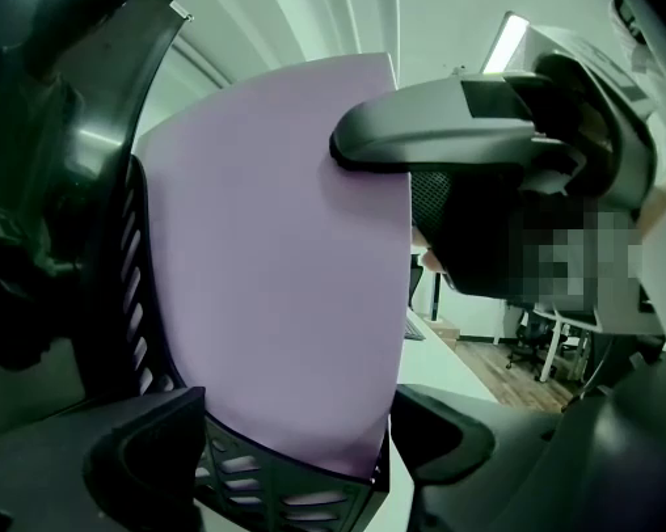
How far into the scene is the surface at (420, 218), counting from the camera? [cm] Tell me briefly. Looks like 12.1 centimeters.
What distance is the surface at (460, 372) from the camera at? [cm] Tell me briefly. Close to 32.2 centimeters.
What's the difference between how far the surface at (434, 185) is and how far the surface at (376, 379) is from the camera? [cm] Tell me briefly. Estimated 5.4 centimeters.
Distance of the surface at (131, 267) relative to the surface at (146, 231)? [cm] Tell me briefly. About 2.8 centimeters.
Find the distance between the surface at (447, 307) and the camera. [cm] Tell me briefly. I'd estimate 256.1 centimeters.
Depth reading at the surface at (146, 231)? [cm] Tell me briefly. Roughly 8.8 centimeters.
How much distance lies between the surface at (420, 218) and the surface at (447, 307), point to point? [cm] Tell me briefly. Best guess: 294.0 centimeters.
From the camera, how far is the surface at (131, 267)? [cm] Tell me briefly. The camera is 8.9 centimeters from the surface at (131, 267).
